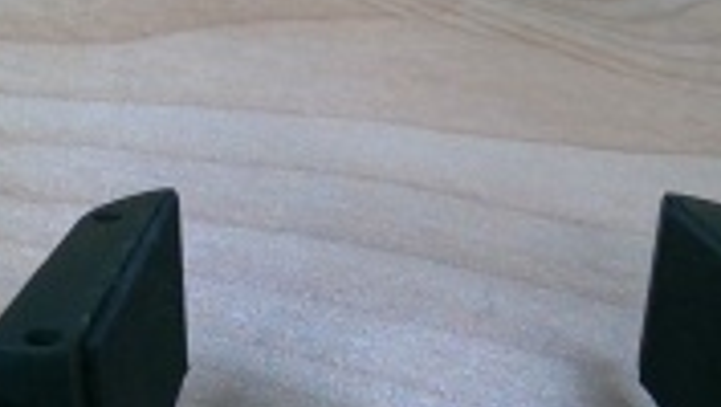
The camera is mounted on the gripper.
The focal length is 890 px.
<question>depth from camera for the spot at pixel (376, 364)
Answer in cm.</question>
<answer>11 cm.</answer>
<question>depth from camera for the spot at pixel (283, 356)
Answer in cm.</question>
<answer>11 cm.</answer>
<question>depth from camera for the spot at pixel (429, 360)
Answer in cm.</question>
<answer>11 cm.</answer>
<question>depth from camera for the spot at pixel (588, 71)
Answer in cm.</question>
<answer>14 cm.</answer>
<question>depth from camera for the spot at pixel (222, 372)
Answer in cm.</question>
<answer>11 cm.</answer>
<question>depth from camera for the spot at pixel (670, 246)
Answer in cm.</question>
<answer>9 cm.</answer>
